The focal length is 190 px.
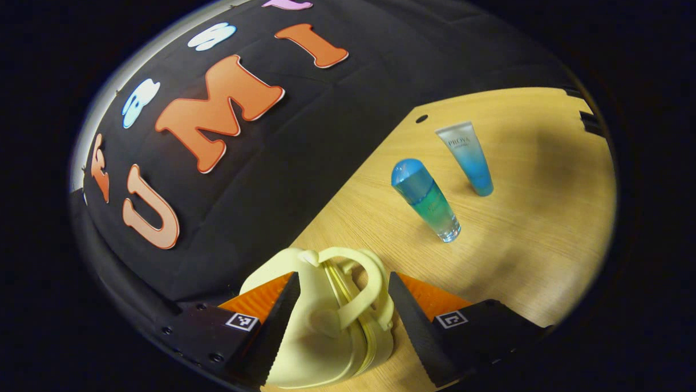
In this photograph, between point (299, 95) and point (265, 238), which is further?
point (265, 238)

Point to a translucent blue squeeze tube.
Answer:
(469,158)

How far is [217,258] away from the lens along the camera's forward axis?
22.25 inches

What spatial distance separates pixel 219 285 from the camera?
0.589m

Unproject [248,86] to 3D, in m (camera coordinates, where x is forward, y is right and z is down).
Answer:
(0.440, -0.330, -0.418)

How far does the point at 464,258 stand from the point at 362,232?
9.73 inches

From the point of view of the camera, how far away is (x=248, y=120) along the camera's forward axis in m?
0.488

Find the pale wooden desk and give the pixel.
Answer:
(525, 239)

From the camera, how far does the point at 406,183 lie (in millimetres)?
160

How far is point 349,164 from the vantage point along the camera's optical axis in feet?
2.254

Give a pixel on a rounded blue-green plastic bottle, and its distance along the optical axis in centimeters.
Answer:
[427,200], 17.0 centimeters

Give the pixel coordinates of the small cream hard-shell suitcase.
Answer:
(325, 331)

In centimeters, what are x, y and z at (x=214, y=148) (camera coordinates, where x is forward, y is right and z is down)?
(46.1, -43.6, -17.8)

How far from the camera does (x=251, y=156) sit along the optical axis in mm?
531

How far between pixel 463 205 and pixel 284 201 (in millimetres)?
560

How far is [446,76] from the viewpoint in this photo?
1.529 ft

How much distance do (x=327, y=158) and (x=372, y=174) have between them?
0.614ft

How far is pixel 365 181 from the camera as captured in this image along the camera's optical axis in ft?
1.877

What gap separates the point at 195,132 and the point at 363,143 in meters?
0.624

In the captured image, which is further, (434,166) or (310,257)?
(434,166)
